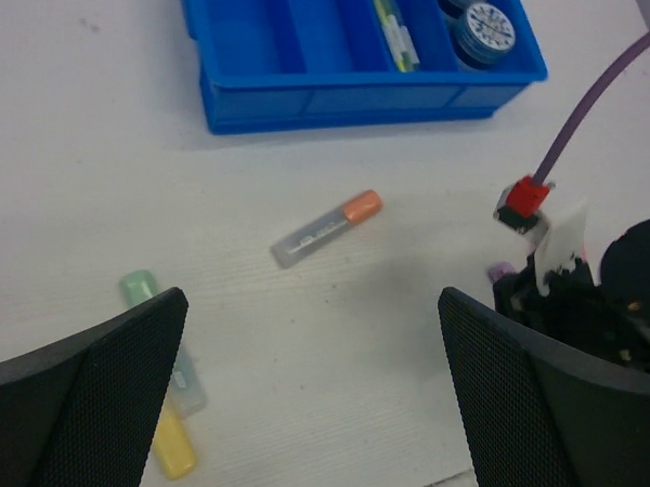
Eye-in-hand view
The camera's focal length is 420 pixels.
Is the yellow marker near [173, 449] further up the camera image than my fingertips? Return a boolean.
false
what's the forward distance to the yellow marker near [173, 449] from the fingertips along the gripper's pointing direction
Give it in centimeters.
1.2cm
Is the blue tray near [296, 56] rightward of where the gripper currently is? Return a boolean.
false
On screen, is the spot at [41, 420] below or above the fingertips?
below
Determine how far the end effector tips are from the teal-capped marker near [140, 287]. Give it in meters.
0.225m
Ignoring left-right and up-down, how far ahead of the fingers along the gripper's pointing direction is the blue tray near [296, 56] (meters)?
0.314m
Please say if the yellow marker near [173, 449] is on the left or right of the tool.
left
